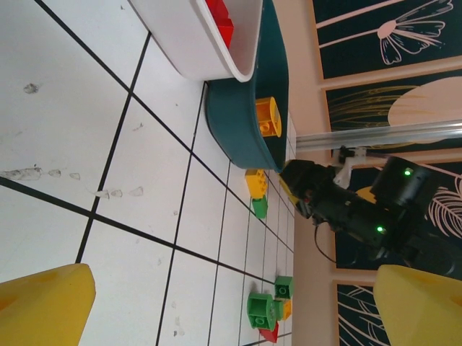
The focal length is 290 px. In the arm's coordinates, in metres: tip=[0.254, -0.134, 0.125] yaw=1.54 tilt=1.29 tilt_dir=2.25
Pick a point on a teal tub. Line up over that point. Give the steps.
Teal tub: pixel (229, 102)
Where the gripper would land: (6, 265)
Gap right in the picture ≈ 0.180 m
Gap up in the picture ≈ 0.160 m
Picture right, in the arm's axes = (cos(yaw), sin(yaw)) = (cos(1.54), sin(1.54)) = (0.031, 1.000)
Picture up, in the arm's axes = (-sin(yaw), cos(yaw)) = (-1.000, 0.031)
Move = gap right × picture right + gap up × picture up = 0.180 × (0.031, 1.000) + 0.160 × (-1.000, 0.031) = (-0.154, 0.185) m
New position = tip + move = (0.254, -0.134) + (-0.154, 0.185) = (0.100, 0.051) m
Length of the move = √((-0.154)² + 0.185²) = 0.241 m
Already lined up (within 0.02 m)? 0.241 ≥ 0.02, so no
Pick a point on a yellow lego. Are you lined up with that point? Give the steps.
Yellow lego: pixel (255, 178)
Where the gripper would land: (6, 265)
Gap right in the picture ≈ 0.340 m
Gap up in the picture ≈ 0.106 m
Picture right, in the arm's axes = (cos(yaw), sin(yaw)) = (cos(1.54), sin(1.54)) = (0.031, 1.000)
Picture up, in the arm's axes = (-sin(yaw), cos(yaw)) = (-1.000, 0.031)
Move = gap right × picture right + gap up × picture up = 0.340 × (0.031, 1.000) + 0.106 × (-1.000, 0.031) = (-0.095, 0.343) m
New position = tip + move = (0.254, -0.134) + (-0.095, 0.343) = (0.159, 0.209) m
Length of the move = √((-0.095)² + 0.343²) = 0.356 m
Lined up (within 0.02 m)? 0.356 ≥ 0.02, so no
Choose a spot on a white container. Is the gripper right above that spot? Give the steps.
White container: pixel (182, 25)
Where the gripper would land: (6, 265)
Gap right in the picture ≈ 0.077 m
Gap up in the picture ≈ 0.178 m
Picture right, in the arm's axes = (cos(yaw), sin(yaw)) = (cos(1.54), sin(1.54)) = (0.031, 1.000)
Picture up, in the arm's axes = (-sin(yaw), cos(yaw)) = (-1.000, 0.031)
Move = gap right × picture right + gap up × picture up = 0.077 × (0.031, 1.000) + 0.178 × (-1.000, 0.031) = (-0.176, 0.083) m
New position = tip + move = (0.254, -0.134) + (-0.176, 0.083) = (0.078, -0.051) m
Length of the move = √((-0.176)² + 0.083²) = 0.195 m
Lined up (within 0.02 m)? 0.195 ≥ 0.02, so no
